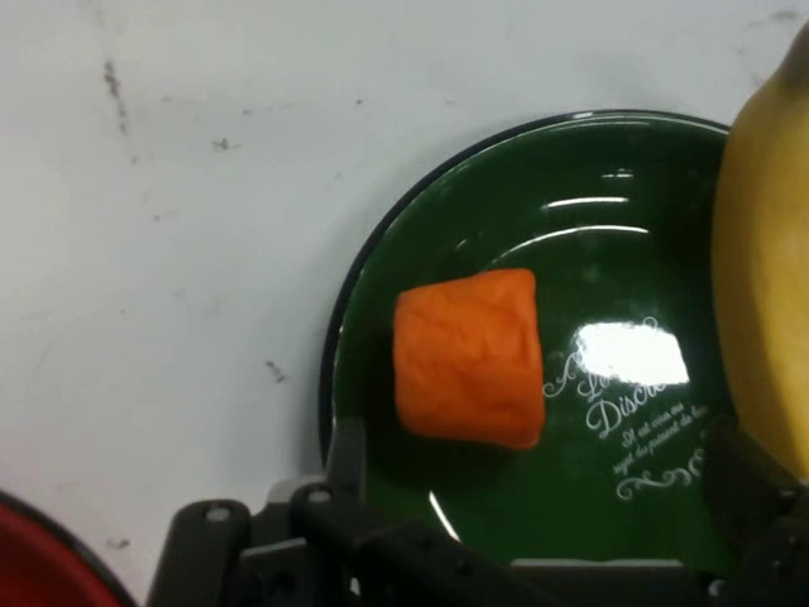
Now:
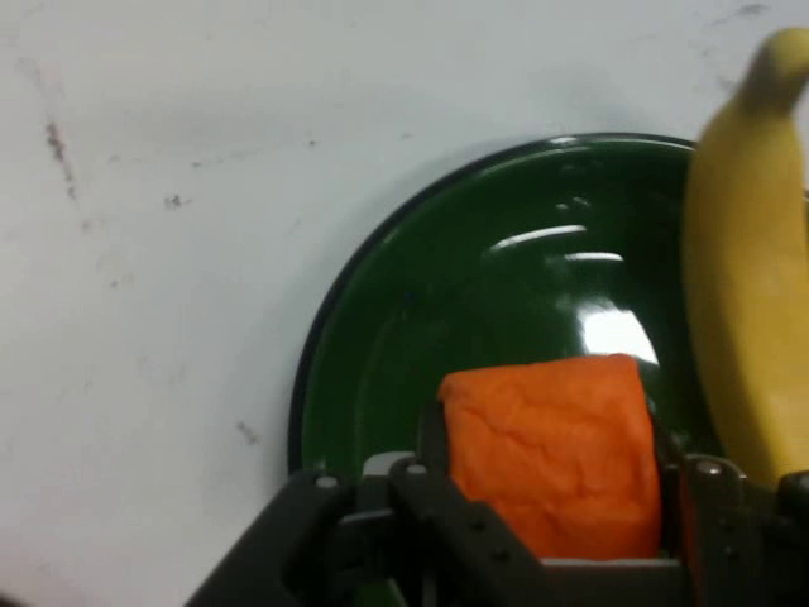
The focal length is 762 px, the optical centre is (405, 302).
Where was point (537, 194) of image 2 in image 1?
[576, 164]
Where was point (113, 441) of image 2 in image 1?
[145, 367]
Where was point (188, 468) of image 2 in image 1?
[217, 398]
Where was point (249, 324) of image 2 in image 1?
[285, 267]
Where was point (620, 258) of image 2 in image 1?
[650, 232]
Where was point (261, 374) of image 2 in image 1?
[293, 316]
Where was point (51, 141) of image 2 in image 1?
[107, 77]
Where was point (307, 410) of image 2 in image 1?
[339, 347]
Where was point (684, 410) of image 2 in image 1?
[701, 383]
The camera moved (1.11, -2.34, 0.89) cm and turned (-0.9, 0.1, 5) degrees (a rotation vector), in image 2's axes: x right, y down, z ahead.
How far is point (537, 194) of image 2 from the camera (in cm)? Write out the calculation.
Same point in image 1: (576, 164)
Lens distortion: small
Without the rotation = (576, 164) rotated by (0.9, -0.1, -5) degrees = (562, 137)
Disparity in y = 137 − 194 = -57 px
Pixels from centre = 137 − 302 = -165 px
Depth = (focal length × move down − pixels from centre × move ahead) / disparity = (762 × (-2.34) − (-165) × 0.89) / (-57) = (-1783.08 − (-146.85)) / (-57) = -1636.23 / (-57) = 28.7 cm
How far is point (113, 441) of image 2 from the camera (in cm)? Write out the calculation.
Same point in image 1: (145, 367)
Lens distortion: small
Without the rotation = (145, 367) rotated by (0.9, -0.1, -5) degrees = (150, 377)
Disparity in y = 377 − 441 = -64 px
Pixels from centre = 377 − 302 = 75 px
Depth = (focal length × move down − pixels from centre × move ahead) / disparity = (762 × (-2.34) − 75 × 0.89) / (-64) = (-1783.08 − 66.75) / (-64) = -1849.83 / (-64) = 28.9 cm
